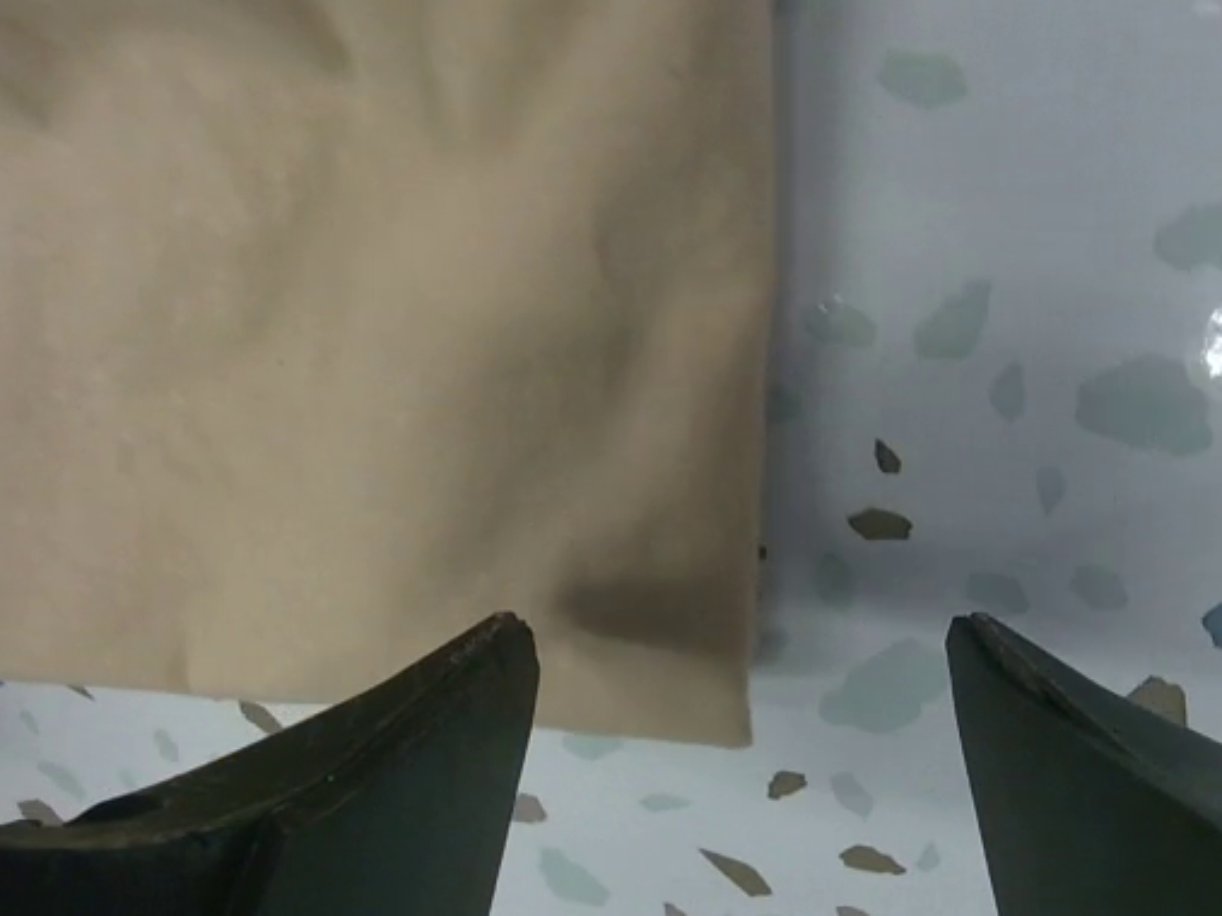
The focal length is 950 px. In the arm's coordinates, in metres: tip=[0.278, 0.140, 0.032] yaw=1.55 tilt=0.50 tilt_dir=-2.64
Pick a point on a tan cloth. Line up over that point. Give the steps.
Tan cloth: pixel (367, 225)
Where the gripper would land: (750, 606)
Error right in the picture ≈ -0.059 m
Error up in the picture ≈ 0.059 m
Picture right, in the arm's axes = (cos(yaw), sin(yaw)) = (cos(1.55), sin(1.55)) = (0.021, 1.000)
Picture up, in the arm's axes = (-sin(yaw), cos(yaw)) = (-1.000, 0.021)
Move = error right × picture right + error up × picture up = -0.059 × (0.021, 1.000) + 0.059 × (-1.000, 0.021) = (-0.060, -0.058) m
New position = tip + move = (0.278, 0.140) + (-0.060, -0.058) = (0.218, 0.082) m
Distance to move = √((-0.060)² + (-0.058)²) = 0.083 m
Lined up before the move (within 0.02 m)? 0.083 ≥ 0.02, so no
